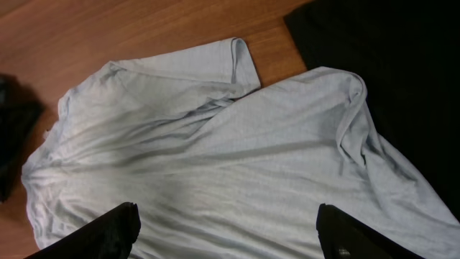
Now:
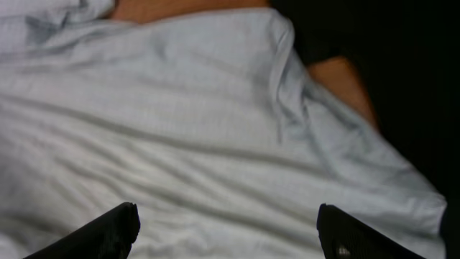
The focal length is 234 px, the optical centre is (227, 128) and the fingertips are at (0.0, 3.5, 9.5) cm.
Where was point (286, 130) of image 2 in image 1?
[347, 167]
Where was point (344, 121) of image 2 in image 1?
[401, 172]
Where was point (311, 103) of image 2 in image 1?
[370, 154]
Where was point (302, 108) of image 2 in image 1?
[361, 155]
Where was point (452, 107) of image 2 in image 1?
out of view
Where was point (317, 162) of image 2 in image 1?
[369, 199]
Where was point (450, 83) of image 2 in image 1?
out of view
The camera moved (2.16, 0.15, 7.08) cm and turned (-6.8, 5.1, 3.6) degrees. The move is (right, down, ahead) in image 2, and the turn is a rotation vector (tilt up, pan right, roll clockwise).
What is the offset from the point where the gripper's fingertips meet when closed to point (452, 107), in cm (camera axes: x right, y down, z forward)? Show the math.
Same point in image 1: out of view, so can't triangulate
Estimated depth: about 22.8 cm
Right of the camera: about 22.1 cm
Down from the camera: about -2.1 cm
Offset = (right, down, depth) - fingertips = (22.1, -2.1, 22.8) - (0.0, 3.5, 9.5) = (22.1, -5.6, 13.3) cm
Between the fingers? no
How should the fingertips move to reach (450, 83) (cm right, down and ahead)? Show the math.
Same point in image 1: out of view, so can't triangulate
Estimated depth: about 22.7 cm
Right of the camera: about 21.8 cm
Down from the camera: about -4.5 cm
Offset = (right, down, depth) - fingertips = (21.8, -4.5, 22.7) - (0.0, 3.5, 9.5) = (21.8, -8.0, 13.2) cm
Between the fingers? no
